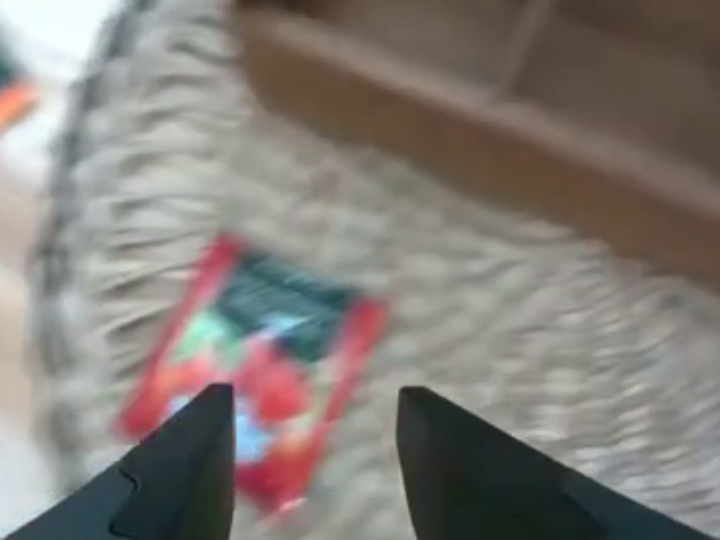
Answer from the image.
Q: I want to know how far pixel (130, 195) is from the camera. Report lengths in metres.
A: 0.234
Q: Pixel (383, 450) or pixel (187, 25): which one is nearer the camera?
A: pixel (383, 450)
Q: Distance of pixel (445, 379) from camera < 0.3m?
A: yes
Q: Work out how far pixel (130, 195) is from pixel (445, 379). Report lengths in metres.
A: 0.129
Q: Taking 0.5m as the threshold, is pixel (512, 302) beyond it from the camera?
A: no
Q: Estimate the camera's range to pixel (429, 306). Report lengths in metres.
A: 0.225
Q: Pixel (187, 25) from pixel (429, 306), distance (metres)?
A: 0.141
